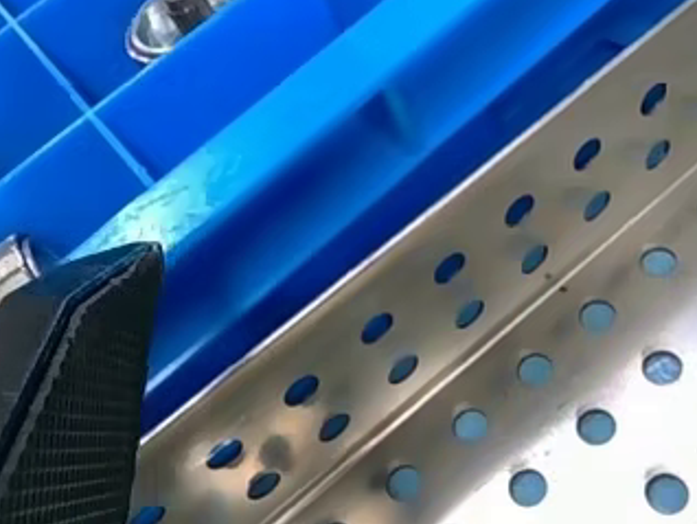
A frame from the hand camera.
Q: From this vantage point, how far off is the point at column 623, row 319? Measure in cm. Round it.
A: Roughly 15 centimetres from the viewpoint.
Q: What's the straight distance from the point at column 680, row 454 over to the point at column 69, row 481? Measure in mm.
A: About 101 millimetres.
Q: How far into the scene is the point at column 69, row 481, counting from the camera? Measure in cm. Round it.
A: Somewhere near 7 centimetres.
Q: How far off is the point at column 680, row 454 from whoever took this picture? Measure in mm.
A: That's 138 millimetres.
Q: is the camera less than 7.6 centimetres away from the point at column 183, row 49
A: nope
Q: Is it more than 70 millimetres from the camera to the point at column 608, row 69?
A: yep
